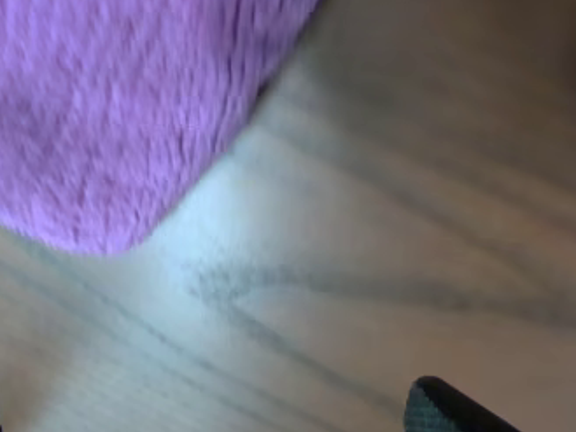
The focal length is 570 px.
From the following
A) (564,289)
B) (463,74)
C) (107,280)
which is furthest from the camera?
(107,280)

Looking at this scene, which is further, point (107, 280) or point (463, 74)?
point (107, 280)

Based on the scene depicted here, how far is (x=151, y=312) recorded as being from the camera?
19.3 centimetres

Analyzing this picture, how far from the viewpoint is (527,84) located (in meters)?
0.14

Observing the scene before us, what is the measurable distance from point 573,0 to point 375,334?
0.331ft

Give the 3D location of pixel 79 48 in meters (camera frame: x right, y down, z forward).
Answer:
(-0.058, -0.047, 0.150)

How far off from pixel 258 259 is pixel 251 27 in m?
0.07

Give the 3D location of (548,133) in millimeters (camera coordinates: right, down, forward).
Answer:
(60, -19, 144)

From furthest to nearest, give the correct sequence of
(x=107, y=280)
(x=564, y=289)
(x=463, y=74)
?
1. (x=107, y=280)
2. (x=564, y=289)
3. (x=463, y=74)

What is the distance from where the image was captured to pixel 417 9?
0.14 m

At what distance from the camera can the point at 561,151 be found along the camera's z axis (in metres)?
0.15

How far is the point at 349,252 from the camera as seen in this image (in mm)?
168

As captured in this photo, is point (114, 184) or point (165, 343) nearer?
point (114, 184)

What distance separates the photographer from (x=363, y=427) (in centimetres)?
19.7

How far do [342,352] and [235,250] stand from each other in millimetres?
47

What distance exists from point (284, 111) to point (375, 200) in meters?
0.04

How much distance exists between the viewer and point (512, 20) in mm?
134

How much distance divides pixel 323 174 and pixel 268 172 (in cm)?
1.5

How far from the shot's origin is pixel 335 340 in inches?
7.19

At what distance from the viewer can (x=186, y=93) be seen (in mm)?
155

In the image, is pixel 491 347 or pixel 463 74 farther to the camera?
pixel 491 347

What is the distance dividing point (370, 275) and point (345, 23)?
7.1 cm

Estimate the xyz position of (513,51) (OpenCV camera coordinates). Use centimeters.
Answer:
(5.0, -3.7, 13.7)
